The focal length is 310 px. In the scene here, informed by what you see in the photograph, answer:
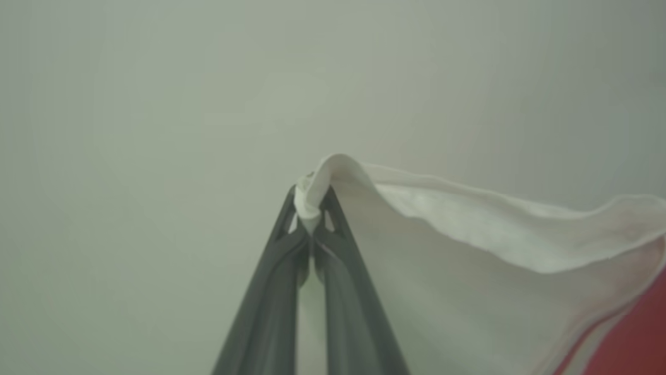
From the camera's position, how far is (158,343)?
44.1 centimetres

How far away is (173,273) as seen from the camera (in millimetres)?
431

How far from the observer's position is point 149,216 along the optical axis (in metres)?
0.41

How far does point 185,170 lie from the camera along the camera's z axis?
0.41 metres

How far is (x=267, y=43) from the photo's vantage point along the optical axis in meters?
0.40

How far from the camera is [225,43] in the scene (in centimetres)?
38.8

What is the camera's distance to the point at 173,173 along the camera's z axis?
40.9 cm
